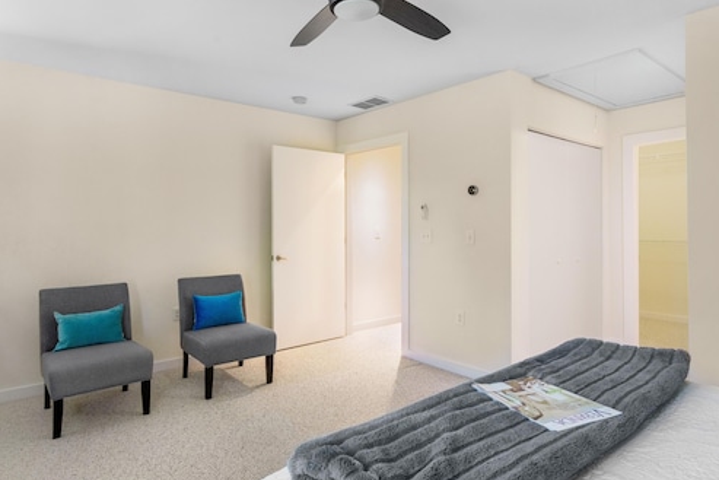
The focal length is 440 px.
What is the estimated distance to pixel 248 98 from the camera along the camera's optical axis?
4.09 metres

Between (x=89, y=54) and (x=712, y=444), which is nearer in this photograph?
(x=712, y=444)

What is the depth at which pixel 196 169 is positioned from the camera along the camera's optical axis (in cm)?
399

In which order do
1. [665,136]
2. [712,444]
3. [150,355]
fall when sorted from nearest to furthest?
[712,444]
[150,355]
[665,136]

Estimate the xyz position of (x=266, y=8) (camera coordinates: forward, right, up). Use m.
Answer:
(2.41, -0.51, 1.26)

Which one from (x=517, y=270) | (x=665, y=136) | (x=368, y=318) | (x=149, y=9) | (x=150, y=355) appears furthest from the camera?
(x=368, y=318)

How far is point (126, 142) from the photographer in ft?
11.8

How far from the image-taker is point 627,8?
2483 millimetres

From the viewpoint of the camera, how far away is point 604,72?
3455 mm

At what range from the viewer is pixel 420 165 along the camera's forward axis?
4.07 m

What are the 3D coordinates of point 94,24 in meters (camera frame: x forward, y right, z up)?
(2.57, -1.57, 1.27)

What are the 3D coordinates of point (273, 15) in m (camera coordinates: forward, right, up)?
(2.49, -0.49, 1.27)

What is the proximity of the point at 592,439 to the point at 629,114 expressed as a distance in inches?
165

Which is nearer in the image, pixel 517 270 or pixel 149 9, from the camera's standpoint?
pixel 149 9

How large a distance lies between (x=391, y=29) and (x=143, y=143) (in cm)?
231

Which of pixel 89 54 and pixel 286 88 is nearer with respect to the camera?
pixel 89 54

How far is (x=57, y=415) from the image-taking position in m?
2.54

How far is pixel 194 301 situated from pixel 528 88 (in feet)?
10.7

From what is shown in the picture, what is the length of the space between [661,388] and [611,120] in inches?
148

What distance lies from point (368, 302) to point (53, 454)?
138 inches

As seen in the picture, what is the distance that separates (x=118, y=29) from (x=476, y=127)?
8.65 ft

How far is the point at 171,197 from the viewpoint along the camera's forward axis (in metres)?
3.84

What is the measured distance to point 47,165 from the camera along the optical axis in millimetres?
3240
